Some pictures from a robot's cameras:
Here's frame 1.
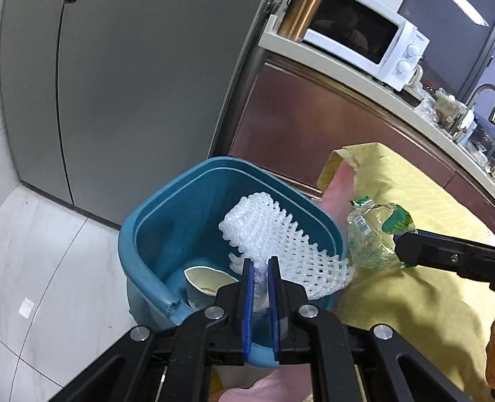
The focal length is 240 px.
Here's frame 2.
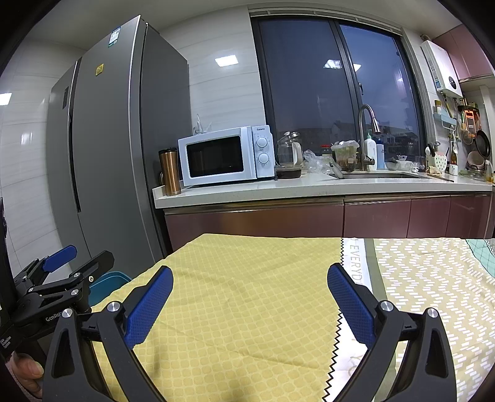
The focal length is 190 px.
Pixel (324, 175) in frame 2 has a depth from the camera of 36.1 inches.
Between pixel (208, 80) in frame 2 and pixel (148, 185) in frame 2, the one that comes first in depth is pixel (148, 185) in frame 2.
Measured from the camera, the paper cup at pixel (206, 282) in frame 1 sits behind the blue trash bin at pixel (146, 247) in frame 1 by 3.7 inches.
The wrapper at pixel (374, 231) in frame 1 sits 6.2 inches from the camera.
